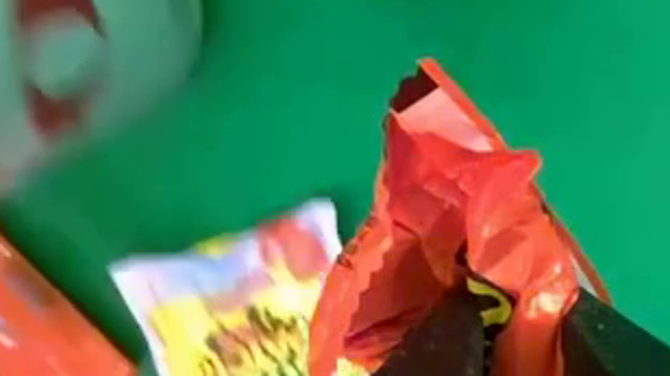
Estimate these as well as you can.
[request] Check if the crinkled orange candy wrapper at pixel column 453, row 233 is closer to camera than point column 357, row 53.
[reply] Yes
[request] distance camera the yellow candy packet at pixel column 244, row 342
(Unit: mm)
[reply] 222
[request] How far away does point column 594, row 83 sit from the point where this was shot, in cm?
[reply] 20.3
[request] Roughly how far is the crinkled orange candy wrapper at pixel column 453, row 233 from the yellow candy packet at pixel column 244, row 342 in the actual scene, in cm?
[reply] 14.2
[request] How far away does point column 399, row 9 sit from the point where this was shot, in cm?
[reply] 20.5
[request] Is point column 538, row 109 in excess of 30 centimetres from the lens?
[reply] No
